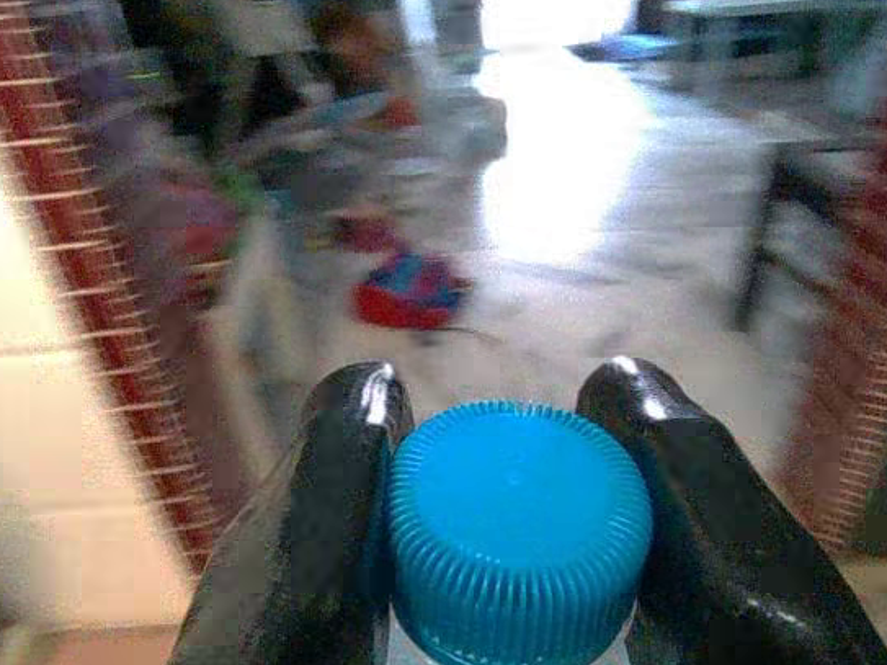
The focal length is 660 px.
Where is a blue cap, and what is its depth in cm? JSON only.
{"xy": [521, 508], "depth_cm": 6.7}
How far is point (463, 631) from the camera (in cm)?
6.5
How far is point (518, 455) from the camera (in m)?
0.073
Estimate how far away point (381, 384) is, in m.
0.086
